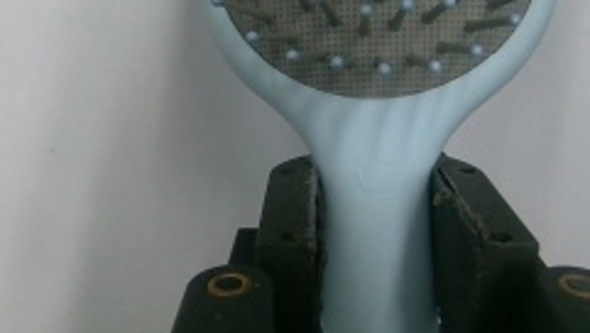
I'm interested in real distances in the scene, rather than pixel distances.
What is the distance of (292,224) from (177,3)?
0.342 ft

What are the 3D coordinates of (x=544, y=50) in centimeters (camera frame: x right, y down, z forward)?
(7.1, -3.3, 14.6)

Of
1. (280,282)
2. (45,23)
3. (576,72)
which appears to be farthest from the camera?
(45,23)

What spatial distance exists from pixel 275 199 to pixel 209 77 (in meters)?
0.078

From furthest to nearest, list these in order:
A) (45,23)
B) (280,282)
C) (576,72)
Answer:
(45,23), (576,72), (280,282)

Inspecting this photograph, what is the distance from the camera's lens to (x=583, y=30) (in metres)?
0.145

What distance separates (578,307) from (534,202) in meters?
0.083

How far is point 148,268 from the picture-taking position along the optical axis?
0.501ft

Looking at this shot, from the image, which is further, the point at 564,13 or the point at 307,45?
the point at 564,13

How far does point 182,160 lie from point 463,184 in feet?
0.295

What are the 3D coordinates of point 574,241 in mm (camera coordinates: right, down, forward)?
(75, 20, 139)

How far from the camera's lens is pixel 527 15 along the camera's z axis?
87mm

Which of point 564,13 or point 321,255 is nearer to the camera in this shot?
point 321,255

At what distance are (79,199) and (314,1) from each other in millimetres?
101

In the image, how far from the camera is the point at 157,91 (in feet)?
0.520

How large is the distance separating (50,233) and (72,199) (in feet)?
0.038

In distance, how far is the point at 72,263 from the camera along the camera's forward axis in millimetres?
156

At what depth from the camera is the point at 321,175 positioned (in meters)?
0.097

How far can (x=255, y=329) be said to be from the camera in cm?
6.3

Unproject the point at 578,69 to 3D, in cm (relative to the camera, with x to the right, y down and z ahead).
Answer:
(8.0, -2.7, 14.4)

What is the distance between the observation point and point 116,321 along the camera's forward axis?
0.499 feet

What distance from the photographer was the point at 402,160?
0.302ft

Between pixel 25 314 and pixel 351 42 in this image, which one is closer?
pixel 351 42
